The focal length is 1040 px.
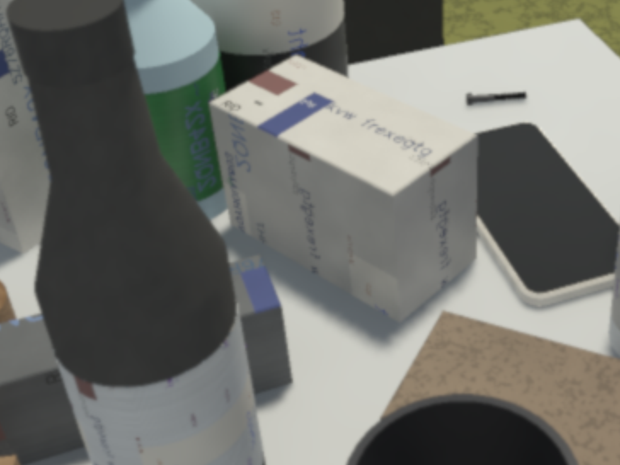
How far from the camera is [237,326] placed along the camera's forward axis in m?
0.356

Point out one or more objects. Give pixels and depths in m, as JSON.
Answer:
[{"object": "box", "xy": [350, 183], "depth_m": 0.476}]

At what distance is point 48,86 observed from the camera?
0.284 meters

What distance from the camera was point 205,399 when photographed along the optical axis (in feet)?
1.142

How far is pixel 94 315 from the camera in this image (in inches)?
12.54

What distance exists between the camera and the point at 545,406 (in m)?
0.396

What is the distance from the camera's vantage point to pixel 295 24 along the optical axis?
56.5 cm
